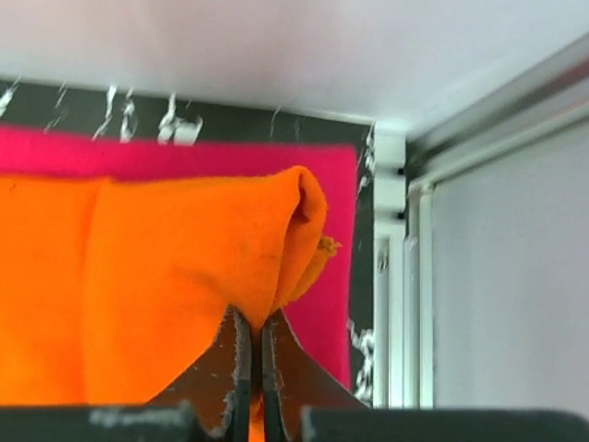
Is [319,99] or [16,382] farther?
[319,99]

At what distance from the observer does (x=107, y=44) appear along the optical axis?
0.778ft

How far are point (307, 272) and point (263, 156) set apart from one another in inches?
5.78

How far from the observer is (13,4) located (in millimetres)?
206

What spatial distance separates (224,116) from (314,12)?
0.100 metres

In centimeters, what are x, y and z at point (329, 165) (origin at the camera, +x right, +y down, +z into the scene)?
(1.9, -3.0, 28.6)

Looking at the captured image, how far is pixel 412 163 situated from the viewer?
350 millimetres

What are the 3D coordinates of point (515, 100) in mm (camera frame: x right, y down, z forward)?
(112, -61, 268)

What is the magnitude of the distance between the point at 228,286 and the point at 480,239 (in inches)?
8.17

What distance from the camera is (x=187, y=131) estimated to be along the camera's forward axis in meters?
0.289

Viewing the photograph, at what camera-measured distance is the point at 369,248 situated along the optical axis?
12.16 inches

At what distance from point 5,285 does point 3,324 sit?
1.7cm

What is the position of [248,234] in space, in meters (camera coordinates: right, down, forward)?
(-0.013, 0.004, 0.144)

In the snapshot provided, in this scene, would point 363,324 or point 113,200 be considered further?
point 363,324

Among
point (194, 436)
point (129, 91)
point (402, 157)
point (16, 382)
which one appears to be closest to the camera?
point (194, 436)

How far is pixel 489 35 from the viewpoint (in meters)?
0.230

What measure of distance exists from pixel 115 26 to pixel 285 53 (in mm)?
78

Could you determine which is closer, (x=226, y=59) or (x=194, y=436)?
(x=194, y=436)

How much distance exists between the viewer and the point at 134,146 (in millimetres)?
260

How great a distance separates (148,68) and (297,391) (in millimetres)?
219

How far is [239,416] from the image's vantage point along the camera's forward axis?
2.81 inches

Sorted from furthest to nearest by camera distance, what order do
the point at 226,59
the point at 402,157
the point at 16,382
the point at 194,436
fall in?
the point at 402,157
the point at 226,59
the point at 16,382
the point at 194,436

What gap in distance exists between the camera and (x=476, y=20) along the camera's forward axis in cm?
21.9
